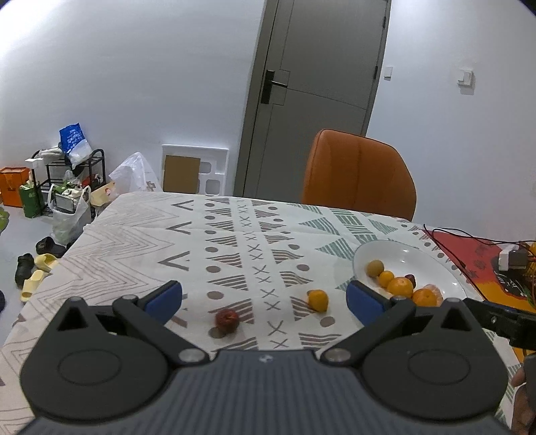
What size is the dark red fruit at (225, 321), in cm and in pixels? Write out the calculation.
True size ≈ 2.5 cm
Edge pixels: (214, 324), (239, 318)
Size in pixels = √((239 − 214)² + (324 − 318)²) = 26 px
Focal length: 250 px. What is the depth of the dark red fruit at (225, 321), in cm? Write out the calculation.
Distance from the camera = focal length × true size ÷ size in pixels = 250 × 2.5 ÷ 26 = 24.0 cm
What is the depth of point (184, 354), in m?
0.06
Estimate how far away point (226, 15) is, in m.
1.17
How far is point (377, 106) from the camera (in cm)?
151.6
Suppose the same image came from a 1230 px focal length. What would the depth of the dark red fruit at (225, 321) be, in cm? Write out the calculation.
Distance from the camera = focal length × true size ÷ size in pixels = 1230 × 2.5 ÷ 26 = 118.3 cm
